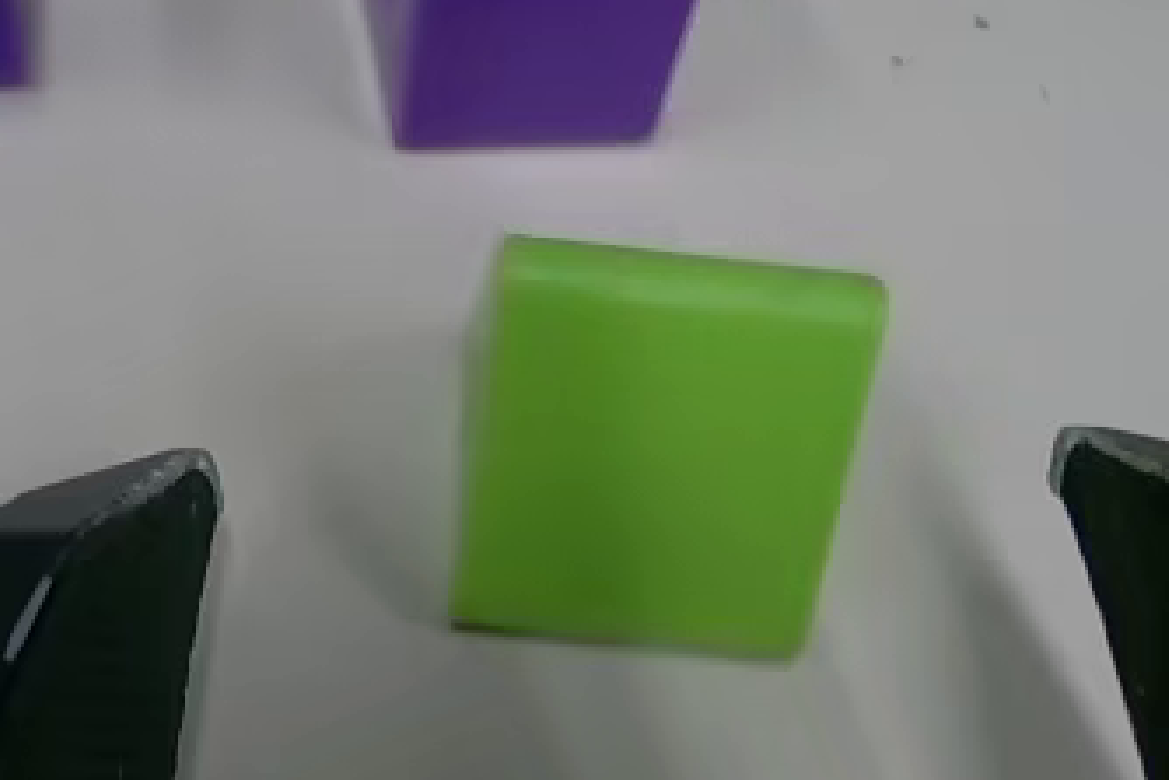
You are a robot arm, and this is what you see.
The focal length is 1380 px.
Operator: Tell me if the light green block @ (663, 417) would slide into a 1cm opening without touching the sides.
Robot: no
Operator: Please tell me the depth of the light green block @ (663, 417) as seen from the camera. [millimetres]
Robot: approximately 112mm
